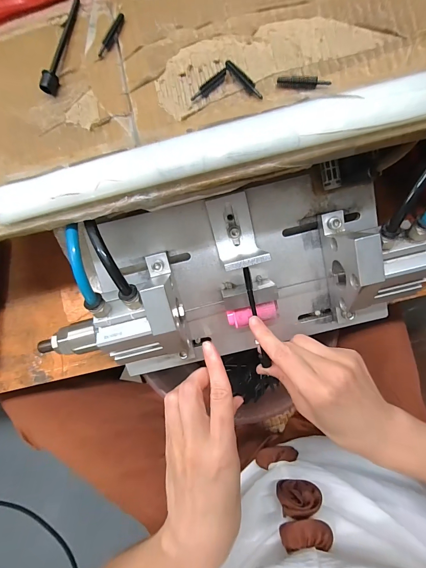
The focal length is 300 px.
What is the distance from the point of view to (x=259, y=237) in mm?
283

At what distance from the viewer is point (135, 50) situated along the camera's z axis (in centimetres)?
21.0

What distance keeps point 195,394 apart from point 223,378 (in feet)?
0.085

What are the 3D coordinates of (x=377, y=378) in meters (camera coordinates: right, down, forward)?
(0.249, 0.143, 0.449)

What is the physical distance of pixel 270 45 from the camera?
0.662 feet

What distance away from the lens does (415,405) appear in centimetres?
43.1

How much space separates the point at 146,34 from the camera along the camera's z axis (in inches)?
8.22

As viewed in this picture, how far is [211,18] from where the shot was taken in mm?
206

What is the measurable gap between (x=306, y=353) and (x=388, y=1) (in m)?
0.252

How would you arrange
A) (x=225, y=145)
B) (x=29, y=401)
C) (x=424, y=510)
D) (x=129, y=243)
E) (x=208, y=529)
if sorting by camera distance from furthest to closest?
(x=29, y=401) → (x=424, y=510) → (x=129, y=243) → (x=208, y=529) → (x=225, y=145)

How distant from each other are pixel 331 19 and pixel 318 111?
0.074 metres

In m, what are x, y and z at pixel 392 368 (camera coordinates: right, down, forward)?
(0.267, 0.126, 0.441)

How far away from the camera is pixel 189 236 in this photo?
0.284 meters

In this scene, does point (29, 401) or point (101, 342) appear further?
point (29, 401)

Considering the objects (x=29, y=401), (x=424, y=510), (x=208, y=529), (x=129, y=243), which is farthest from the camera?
(x=29, y=401)

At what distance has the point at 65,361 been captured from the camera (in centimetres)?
33.6

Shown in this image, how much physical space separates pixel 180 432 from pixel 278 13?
306 millimetres

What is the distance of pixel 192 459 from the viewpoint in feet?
0.692

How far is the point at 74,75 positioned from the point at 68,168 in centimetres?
7.7

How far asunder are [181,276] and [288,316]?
4.62 inches

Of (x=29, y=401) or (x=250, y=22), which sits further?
(x=29, y=401)

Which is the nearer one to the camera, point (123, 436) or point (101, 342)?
point (101, 342)

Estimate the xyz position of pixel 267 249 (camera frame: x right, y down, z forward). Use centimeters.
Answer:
(5.3, -3.3, 28.6)
